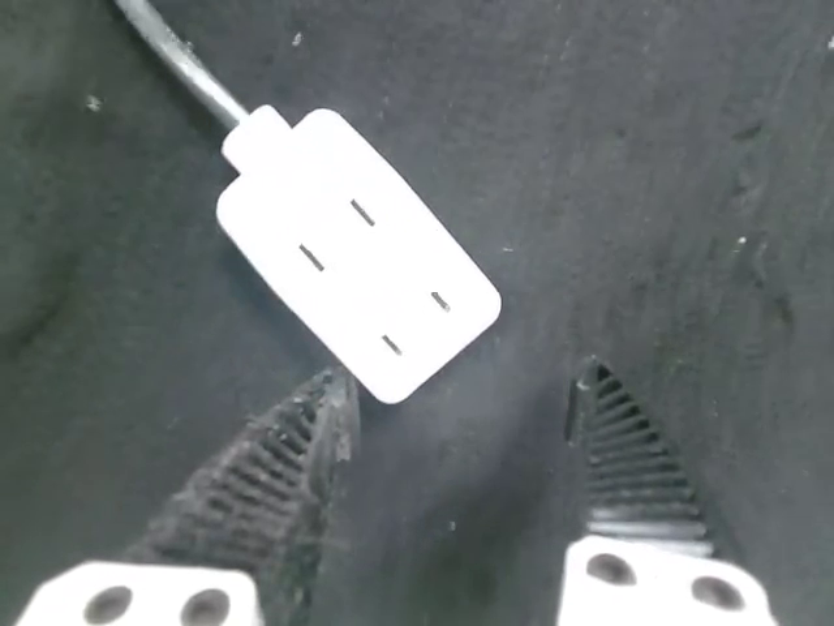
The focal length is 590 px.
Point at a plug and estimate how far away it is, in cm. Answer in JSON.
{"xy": [331, 227], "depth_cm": 10.5}
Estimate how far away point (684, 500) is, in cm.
9.0
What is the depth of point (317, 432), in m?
0.10
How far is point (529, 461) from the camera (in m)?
0.14
